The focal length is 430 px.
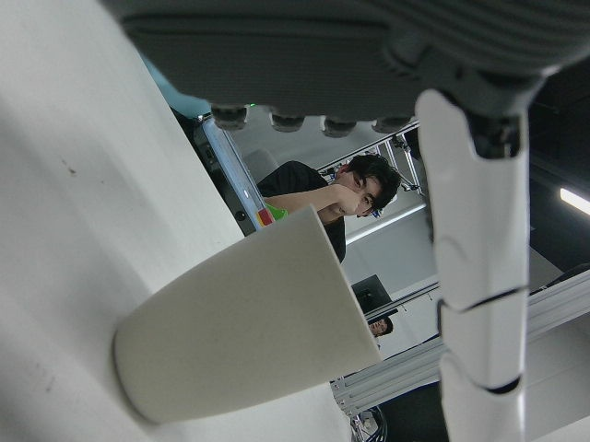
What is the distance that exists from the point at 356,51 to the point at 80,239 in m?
0.175

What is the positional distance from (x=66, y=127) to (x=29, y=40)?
5.5cm

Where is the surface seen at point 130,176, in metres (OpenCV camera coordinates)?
(-0.116, -0.030, 0.299)

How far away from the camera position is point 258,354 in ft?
0.519

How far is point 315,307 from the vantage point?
155 mm

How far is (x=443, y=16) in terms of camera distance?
0.060m

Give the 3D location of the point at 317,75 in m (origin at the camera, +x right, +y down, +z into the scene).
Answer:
(0.004, -0.028, 0.084)

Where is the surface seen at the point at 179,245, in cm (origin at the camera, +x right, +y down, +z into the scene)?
(-9.1, 2.0, 33.3)

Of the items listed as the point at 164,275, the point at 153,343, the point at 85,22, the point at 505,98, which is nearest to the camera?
the point at 505,98

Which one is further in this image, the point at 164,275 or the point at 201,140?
the point at 201,140

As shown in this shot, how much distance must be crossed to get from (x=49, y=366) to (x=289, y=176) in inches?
54.41

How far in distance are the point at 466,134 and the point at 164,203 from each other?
0.982 ft

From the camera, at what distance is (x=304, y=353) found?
0.514 feet

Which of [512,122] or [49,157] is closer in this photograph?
[512,122]

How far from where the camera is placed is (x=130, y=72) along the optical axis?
1.366ft

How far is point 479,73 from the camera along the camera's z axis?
0.068 metres

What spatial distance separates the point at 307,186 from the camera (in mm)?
1529

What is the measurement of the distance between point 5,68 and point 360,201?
1.429 m

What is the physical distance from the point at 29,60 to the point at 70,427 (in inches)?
7.57

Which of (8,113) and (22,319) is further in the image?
(8,113)

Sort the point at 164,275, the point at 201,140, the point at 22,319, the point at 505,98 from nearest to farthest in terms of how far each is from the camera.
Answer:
the point at 505,98
the point at 22,319
the point at 164,275
the point at 201,140

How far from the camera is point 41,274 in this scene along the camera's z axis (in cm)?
16.6

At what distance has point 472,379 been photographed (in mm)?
109
